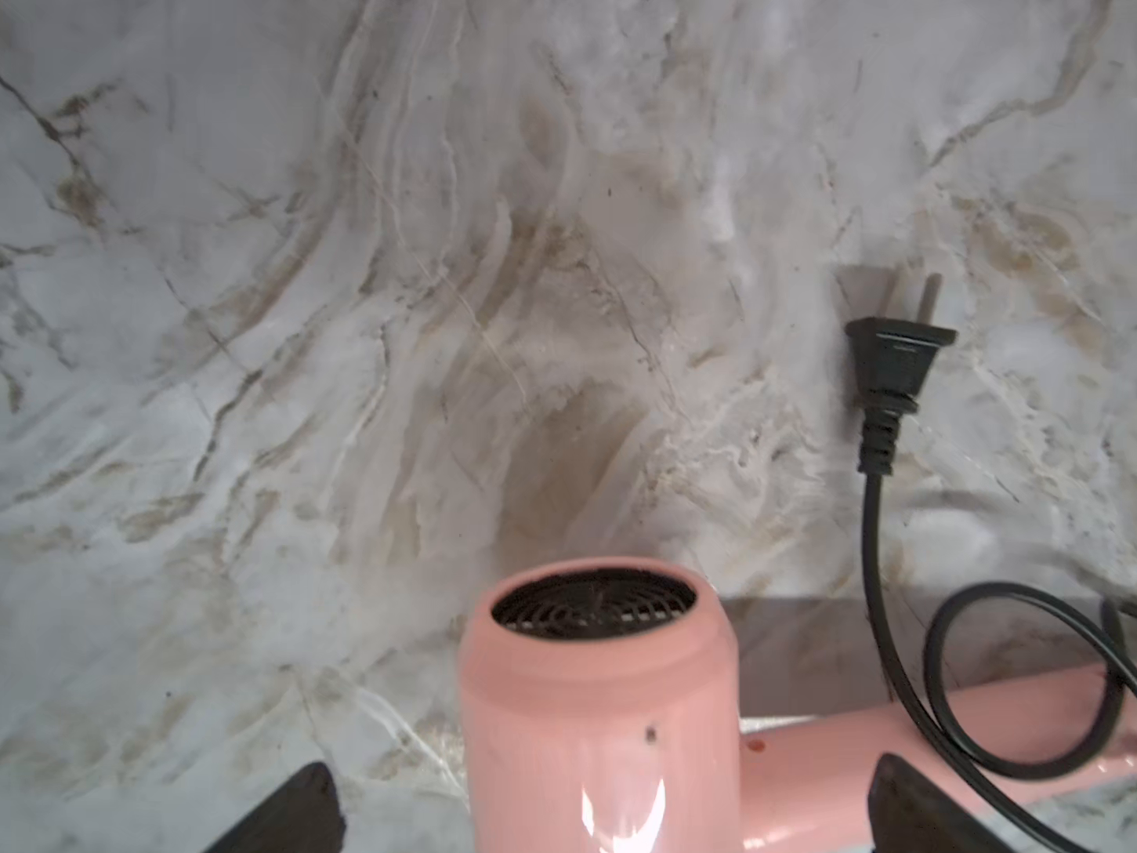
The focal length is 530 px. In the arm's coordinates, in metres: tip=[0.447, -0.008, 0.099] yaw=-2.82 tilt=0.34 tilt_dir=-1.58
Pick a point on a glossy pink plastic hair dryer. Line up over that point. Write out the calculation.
Glossy pink plastic hair dryer: at (592, 688)
Going straight down, the gripper lands at: (596, 734)
Gap right in the picture ≈ -0.001 m
Gap up in the picture ≈ 0.008 m
Picture right, in the arm's axes = (cos(yaw), sin(yaw)) = (cos(-2.82), sin(-2.82)) = (-0.949, -0.316)
Picture up, in the arm's axes = (-sin(yaw), cos(yaw)) = (0.316, -0.949)
Move = gap right × picture right + gap up × picture up = -0.001 × (-0.949, -0.316) + 0.008 × (0.316, -0.949) = (0.003, -0.007) m
Target = tip + move = (0.447, -0.008) + (0.003, -0.007) = (0.450, -0.015) m
Length of the move = √(0.003² + (-0.007)²) = 0.008 m
Lined up before the move (within 0.02 m)? 0.008 < 0.02, so yes
